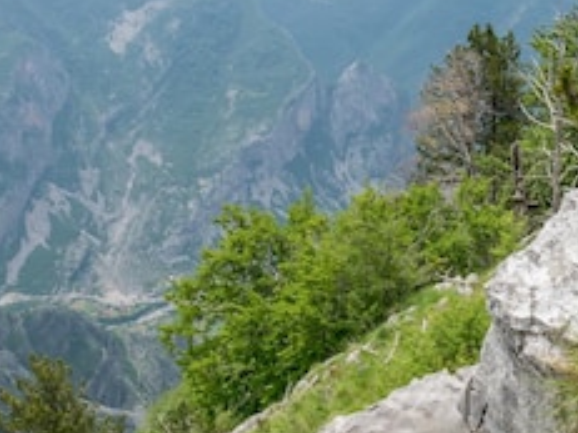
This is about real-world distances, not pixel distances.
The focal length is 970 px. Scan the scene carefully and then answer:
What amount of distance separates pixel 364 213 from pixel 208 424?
914 cm

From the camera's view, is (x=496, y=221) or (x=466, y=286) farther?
(x=496, y=221)

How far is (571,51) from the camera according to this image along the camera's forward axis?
47574 millimetres

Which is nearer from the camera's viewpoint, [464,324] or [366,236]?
[464,324]

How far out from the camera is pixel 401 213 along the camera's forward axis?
37976 millimetres

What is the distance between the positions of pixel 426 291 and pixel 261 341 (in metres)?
6.41

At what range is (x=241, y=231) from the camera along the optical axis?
38.2 meters

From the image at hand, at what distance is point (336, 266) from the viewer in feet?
104

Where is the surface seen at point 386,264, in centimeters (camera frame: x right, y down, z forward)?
(329, 157, 3229)

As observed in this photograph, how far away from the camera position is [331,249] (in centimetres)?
3255

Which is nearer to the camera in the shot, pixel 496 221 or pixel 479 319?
pixel 479 319

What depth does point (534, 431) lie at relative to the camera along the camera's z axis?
435 inches

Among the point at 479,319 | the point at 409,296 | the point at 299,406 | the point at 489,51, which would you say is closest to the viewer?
the point at 479,319

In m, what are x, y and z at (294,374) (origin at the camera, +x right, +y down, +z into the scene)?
(0.22, 5.16, 32.34)

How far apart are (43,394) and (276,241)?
10.8m

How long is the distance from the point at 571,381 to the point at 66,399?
31521 mm

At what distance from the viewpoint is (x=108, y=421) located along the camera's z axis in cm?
4623

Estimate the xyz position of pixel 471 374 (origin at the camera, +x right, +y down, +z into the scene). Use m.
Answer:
(2.52, 2.16, 13.29)

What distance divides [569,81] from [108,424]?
28714 mm

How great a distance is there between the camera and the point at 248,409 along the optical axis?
3394cm

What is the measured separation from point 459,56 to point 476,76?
1571mm

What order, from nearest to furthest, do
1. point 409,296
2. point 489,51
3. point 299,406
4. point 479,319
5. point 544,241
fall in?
point 544,241 < point 479,319 < point 299,406 < point 409,296 < point 489,51

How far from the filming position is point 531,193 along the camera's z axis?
46.4 metres
